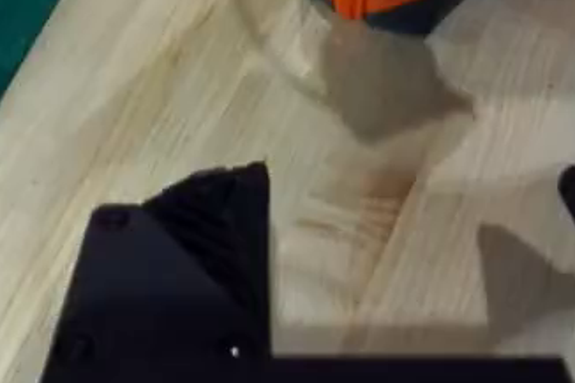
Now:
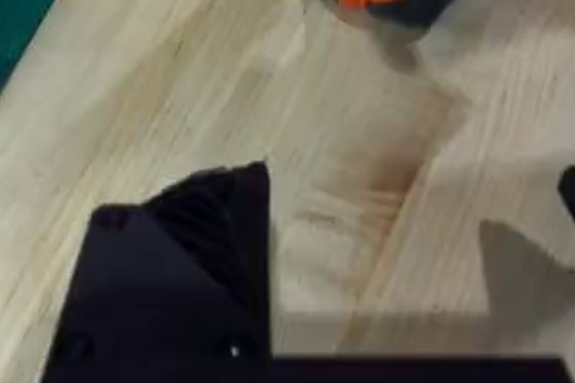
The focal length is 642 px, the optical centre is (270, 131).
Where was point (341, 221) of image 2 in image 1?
[338, 229]
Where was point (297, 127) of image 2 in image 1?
[295, 135]
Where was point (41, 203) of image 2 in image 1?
[40, 211]
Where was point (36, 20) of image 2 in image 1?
[35, 29]
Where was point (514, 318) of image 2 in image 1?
[512, 323]
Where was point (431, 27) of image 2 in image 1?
[427, 36]
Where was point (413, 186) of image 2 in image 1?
[411, 192]
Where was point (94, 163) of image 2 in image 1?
[93, 171]
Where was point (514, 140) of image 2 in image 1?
[510, 147]
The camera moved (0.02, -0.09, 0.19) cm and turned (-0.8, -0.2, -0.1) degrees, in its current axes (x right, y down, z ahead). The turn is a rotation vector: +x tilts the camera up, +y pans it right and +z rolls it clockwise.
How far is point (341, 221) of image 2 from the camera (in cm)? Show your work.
In image 1: (338, 229)
Lens distortion: small
Without the rotation = (338, 229) rotated by (0.8, 0.2, 0.1) degrees = (340, 220)
Parallax in x = 340 - 341 = -1 px, too small to triangulate
Estimated depth ≈ 31.8 cm
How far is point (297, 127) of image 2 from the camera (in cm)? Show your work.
In image 1: (295, 135)
Lens distortion: small
Without the rotation = (295, 135) rotated by (0.8, 0.2, 0.1) degrees = (297, 126)
Parallax in y = 126 - 127 = -1 px, too small to triangulate
Estimated depth ≈ 33.7 cm
